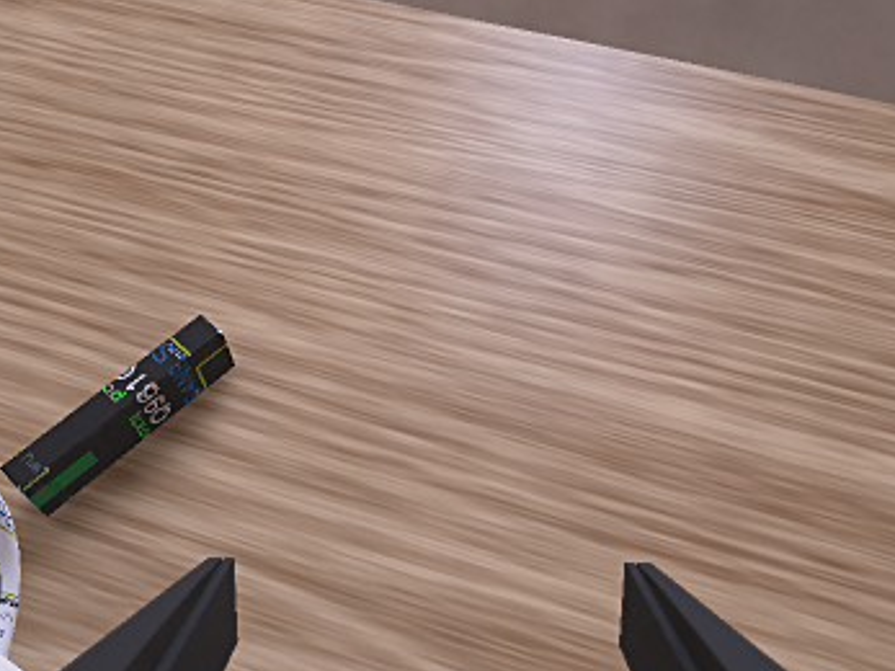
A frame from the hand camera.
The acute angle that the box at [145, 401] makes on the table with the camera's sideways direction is 48°.
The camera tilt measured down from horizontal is 55°.
